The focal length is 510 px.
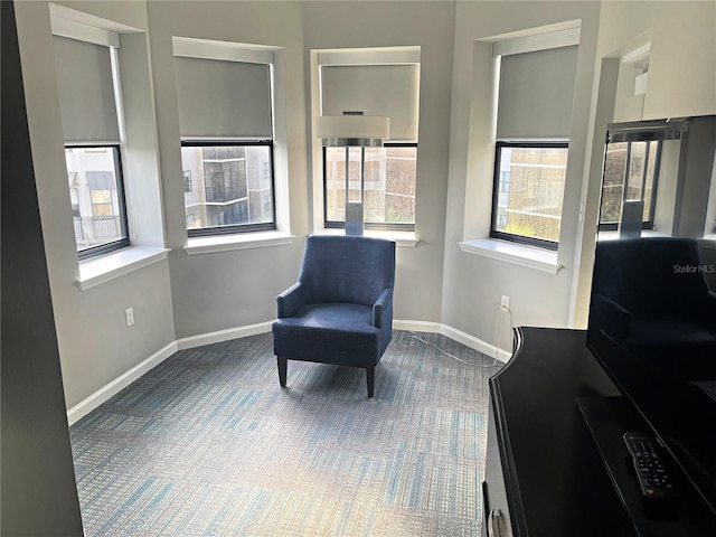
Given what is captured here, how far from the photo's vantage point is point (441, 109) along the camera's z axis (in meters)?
3.90

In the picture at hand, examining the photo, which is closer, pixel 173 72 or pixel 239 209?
pixel 173 72

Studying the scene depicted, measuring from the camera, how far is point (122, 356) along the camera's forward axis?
3.33 metres

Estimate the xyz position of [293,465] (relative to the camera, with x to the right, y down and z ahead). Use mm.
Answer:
(-321, 985, 2559)

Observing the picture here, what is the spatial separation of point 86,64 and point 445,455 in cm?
311

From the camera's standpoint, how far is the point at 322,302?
3709 millimetres

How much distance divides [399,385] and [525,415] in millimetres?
2057

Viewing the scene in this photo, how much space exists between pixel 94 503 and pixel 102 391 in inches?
39.4

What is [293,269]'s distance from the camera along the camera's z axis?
169 inches

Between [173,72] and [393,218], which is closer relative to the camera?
[173,72]

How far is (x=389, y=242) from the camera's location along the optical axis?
3.62m

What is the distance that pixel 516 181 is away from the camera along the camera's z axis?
380 cm

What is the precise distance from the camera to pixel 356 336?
10.3 feet

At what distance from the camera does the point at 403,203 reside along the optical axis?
4293 mm

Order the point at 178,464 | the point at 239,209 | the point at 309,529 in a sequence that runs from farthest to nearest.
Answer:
the point at 239,209 > the point at 178,464 > the point at 309,529

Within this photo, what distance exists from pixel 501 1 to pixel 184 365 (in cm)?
332

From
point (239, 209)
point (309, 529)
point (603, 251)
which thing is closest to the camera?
point (603, 251)

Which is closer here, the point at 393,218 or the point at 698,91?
the point at 698,91

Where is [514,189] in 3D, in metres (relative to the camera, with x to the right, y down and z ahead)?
(1.16, -0.59, 3.83)

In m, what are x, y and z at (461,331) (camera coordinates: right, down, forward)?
(0.82, 0.50, 4.09)

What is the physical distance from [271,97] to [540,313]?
103 inches

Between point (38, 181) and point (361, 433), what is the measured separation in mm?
2157

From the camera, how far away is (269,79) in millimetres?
4031
